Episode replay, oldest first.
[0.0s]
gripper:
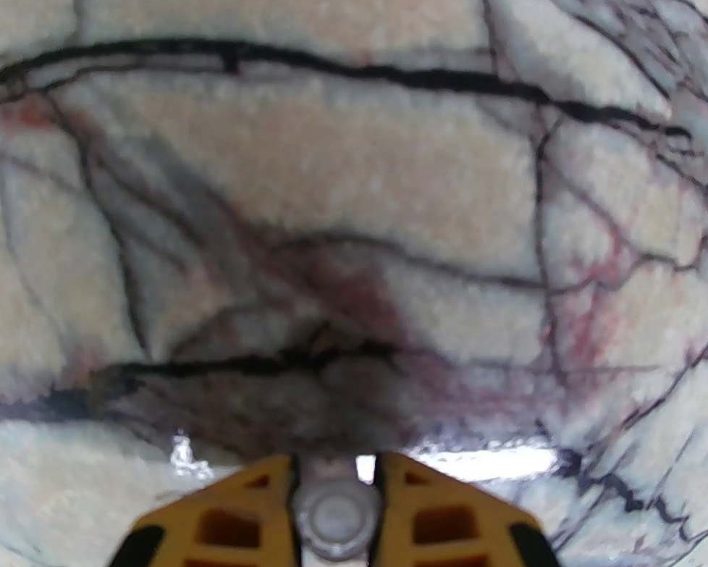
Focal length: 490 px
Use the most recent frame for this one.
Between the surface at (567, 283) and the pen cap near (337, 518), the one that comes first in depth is the pen cap near (337, 518).
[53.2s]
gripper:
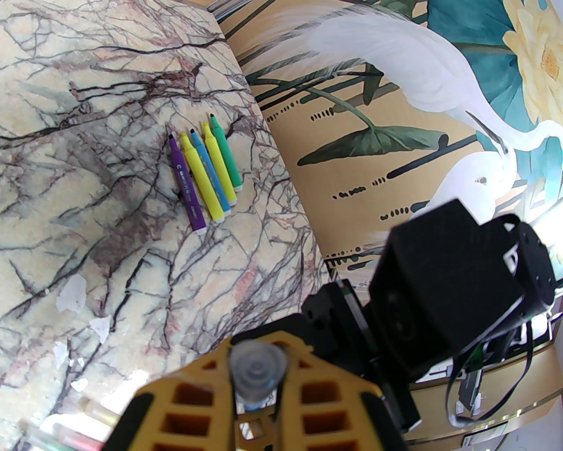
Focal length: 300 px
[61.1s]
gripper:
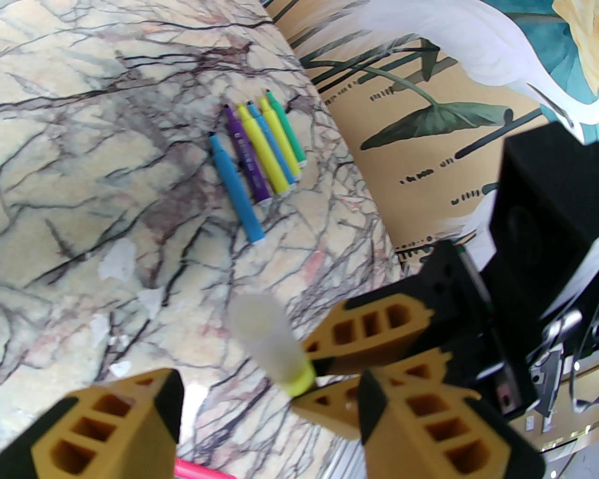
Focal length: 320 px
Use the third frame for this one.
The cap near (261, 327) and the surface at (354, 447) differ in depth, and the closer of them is the cap near (261, 327).
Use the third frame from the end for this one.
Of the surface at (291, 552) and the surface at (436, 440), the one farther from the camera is the surface at (436, 440).
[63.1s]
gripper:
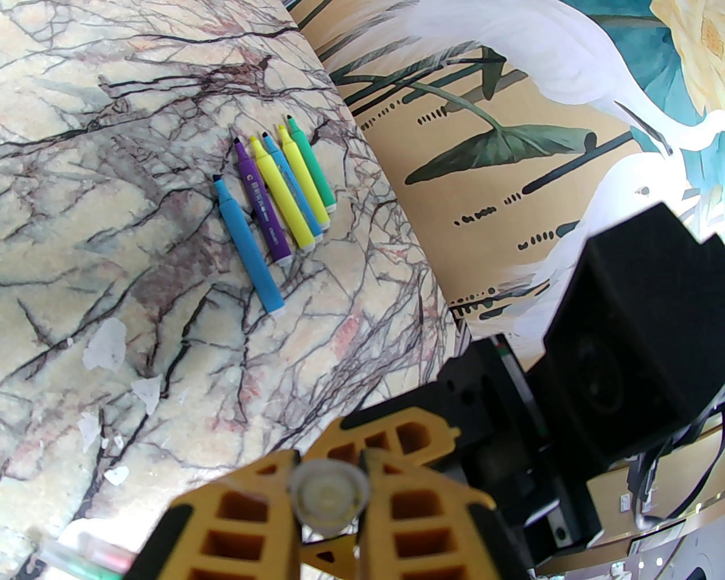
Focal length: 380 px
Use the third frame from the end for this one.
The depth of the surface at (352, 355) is 12.2 cm.
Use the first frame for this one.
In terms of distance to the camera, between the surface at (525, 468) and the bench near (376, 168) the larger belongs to the surface at (525, 468).
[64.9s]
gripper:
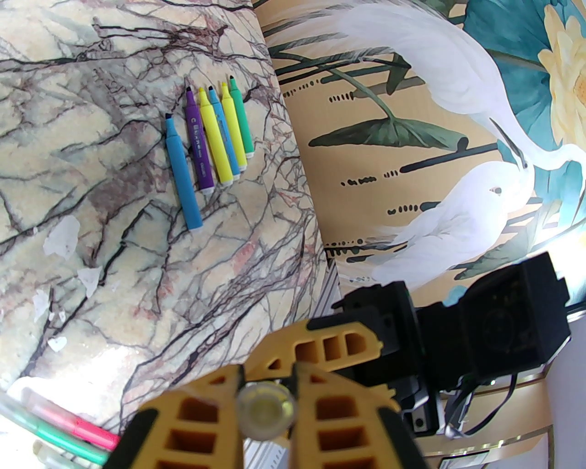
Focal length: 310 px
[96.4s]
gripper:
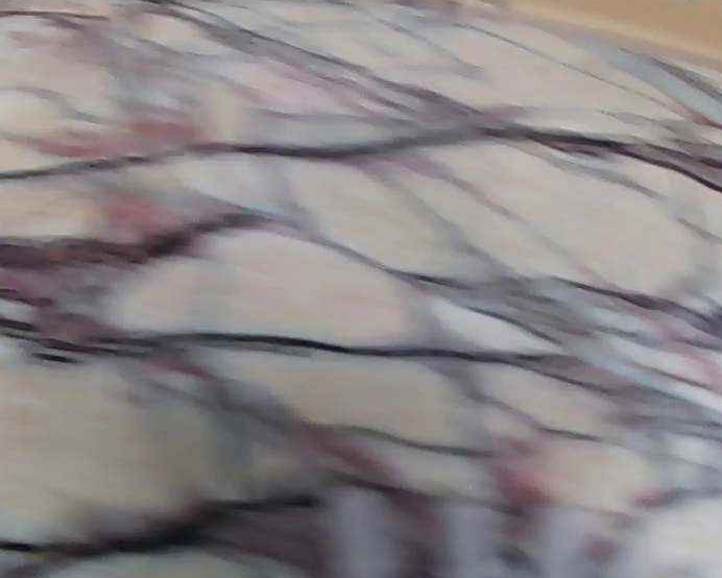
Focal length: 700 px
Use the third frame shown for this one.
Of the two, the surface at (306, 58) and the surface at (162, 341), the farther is the surface at (306, 58).
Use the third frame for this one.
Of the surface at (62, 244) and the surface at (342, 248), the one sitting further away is the surface at (342, 248).
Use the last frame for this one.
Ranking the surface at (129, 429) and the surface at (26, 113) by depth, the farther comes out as the surface at (26, 113).
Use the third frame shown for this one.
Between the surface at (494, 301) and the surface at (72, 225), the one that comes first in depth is the surface at (494, 301).
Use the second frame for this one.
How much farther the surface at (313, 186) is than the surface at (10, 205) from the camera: 52.6 cm.
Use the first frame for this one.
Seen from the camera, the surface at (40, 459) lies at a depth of 9.5 cm.
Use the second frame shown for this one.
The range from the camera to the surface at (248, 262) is 41.5 cm.
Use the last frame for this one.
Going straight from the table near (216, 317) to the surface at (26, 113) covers 16.2 cm.
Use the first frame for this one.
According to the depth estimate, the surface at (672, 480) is 12.8 cm from the camera.
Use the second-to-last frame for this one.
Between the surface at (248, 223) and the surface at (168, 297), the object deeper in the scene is the surface at (248, 223).
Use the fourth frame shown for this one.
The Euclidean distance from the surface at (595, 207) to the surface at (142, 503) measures 71.9 cm.
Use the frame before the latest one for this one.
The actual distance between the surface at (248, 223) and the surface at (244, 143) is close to 10.7 cm.
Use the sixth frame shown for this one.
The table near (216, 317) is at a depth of 25.9 cm.
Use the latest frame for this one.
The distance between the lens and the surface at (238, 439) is 23.2 cm.
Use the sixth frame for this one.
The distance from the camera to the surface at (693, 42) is 42.8 cm.
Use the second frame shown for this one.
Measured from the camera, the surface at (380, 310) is 10.1 cm away.
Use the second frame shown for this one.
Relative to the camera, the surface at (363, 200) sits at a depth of 65.4 cm.
